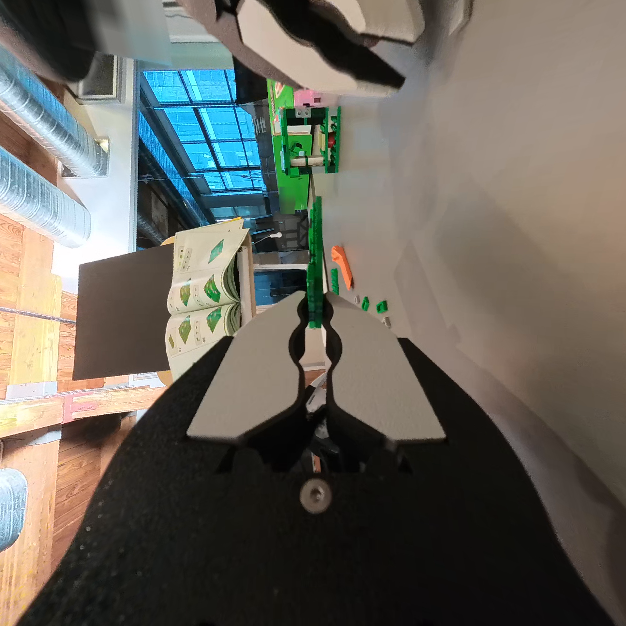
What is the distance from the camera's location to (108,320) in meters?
0.609

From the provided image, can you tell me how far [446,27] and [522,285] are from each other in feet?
0.359

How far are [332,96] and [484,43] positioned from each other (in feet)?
0.925

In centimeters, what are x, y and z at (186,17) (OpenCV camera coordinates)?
(-146.9, -341.8, 303.7)

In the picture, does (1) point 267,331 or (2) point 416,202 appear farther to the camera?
(2) point 416,202

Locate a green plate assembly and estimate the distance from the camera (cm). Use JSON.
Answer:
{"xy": [315, 257], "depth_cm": 12.0}

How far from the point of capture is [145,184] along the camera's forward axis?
413.5 centimetres

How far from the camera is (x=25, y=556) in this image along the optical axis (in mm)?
2146

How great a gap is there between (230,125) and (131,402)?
4.652 m

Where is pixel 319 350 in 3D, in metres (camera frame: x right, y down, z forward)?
(0.092, 0.577, 4.023)

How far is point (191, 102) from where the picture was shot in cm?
418.1

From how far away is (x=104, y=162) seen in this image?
2.888 meters

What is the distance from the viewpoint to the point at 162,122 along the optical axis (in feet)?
14.255

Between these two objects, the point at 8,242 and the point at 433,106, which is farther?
the point at 8,242

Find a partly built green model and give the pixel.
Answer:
(311,145)

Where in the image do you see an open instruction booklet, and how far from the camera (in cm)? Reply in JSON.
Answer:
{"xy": [206, 298], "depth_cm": 50.8}

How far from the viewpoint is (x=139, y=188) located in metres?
3.893

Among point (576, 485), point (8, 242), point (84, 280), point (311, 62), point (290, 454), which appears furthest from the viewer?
point (8, 242)

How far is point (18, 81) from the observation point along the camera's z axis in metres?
2.013

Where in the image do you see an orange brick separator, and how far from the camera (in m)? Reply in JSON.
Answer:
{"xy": [343, 267], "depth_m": 0.313}

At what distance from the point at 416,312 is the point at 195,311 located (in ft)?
1.635
